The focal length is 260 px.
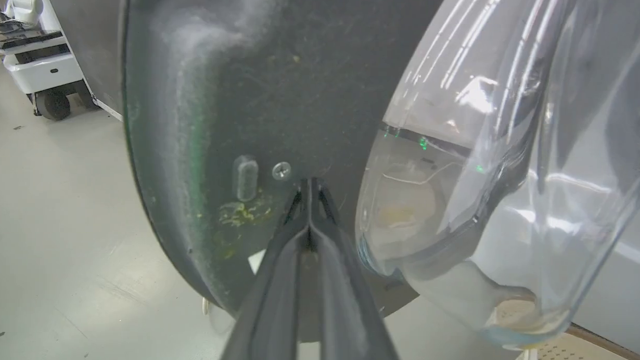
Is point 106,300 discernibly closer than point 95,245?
Yes

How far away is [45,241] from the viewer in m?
0.75

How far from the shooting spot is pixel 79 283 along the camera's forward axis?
2.096 feet

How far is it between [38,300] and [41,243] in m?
0.24

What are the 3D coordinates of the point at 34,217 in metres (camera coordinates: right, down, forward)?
(-0.996, 0.133, 0.819)

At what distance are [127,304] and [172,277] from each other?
0.11 metres

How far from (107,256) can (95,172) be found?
412mm

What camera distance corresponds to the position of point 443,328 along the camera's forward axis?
1.754ft

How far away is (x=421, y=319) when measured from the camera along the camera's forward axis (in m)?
0.55

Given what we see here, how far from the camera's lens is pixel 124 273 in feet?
2.16

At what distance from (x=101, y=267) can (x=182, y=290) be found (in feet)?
0.89

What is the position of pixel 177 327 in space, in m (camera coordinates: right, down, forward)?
(-0.317, 0.329, 0.558)

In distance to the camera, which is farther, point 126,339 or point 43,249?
point 43,249

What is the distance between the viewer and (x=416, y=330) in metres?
0.54

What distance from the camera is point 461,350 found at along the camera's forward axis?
50.1 centimetres

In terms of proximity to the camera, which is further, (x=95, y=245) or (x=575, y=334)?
(x=95, y=245)

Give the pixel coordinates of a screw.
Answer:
(282,170)

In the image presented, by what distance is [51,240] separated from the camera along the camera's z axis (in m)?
0.75
